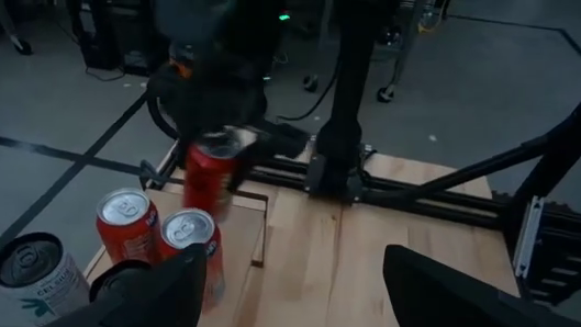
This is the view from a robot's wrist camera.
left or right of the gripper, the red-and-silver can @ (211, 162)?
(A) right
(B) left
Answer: (B)
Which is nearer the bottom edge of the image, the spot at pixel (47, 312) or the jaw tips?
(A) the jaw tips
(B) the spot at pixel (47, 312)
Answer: (B)
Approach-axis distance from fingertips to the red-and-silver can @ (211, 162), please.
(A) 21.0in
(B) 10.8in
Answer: (B)
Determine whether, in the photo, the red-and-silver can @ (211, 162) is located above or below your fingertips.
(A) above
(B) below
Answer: (A)
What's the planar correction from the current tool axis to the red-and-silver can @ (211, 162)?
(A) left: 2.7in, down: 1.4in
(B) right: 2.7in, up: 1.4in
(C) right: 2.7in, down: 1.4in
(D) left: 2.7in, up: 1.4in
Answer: (A)
